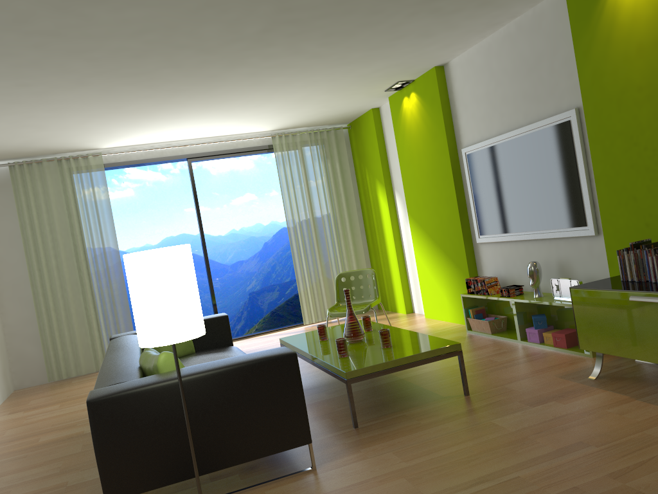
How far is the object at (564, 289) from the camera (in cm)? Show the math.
Endpoints: (551, 283), (582, 283)
Real size ~ 23.7 cm
Size in the image = 582 - 551 = 31 px
Focal length ~ 570 px
Distance = focal length * real size / size in the image = 570 * 23.7 / 31 = 435.8 cm
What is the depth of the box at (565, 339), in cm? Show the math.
Endpoints: (552, 338), (577, 338)
Real size ~ 19.5 cm
Size in the image = 577 - 552 = 25 px
Distance = focal length * real size / size in the image = 570 * 19.5 / 25 = 444.6 cm
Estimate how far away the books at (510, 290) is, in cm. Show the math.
Endpoints: (499, 293), (523, 288)
Real size ~ 20.8 cm
Size in the image = sqrt((523 - 499)**2 + (293 - 288)**2) = 25 px
Distance = focal length * real size / size in the image = 570 * 20.8 / 25 = 474.2 cm
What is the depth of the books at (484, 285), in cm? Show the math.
Endpoints: (466, 286), (500, 286)
Real size ~ 32.0 cm
Size in the image = 500 - 466 = 34 px
Distance = focal length * real size / size in the image = 570 * 32.0 / 34 = 536.5 cm
